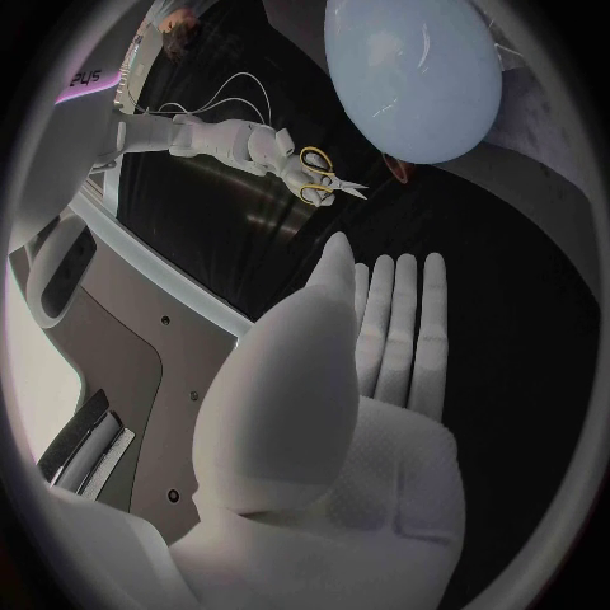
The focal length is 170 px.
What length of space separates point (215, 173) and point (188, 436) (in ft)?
5.36

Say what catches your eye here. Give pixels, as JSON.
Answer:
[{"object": "pale blue balloon", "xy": [413, 71]}, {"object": "yellow-handled scissors", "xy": [336, 184]}]

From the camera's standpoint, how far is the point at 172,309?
1.30 m

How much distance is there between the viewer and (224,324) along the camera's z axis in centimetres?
156.5

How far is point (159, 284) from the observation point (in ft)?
4.26

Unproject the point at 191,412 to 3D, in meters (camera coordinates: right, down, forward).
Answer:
(-0.918, 0.662, 1.069)

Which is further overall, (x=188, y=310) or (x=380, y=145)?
(x=188, y=310)

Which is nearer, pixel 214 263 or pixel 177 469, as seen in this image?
pixel 177 469

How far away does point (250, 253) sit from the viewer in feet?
4.59

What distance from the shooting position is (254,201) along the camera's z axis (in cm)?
117.5

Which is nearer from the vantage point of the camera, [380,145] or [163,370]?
[380,145]

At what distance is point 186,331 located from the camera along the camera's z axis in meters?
1.32

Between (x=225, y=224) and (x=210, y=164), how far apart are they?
0.42 m

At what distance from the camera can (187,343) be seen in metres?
1.28

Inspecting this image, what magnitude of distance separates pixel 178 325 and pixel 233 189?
105.6 centimetres

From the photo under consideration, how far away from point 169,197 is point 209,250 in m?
0.56

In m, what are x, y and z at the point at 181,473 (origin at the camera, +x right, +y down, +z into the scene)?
(-0.918, 0.964, 0.810)

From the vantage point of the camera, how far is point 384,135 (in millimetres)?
122
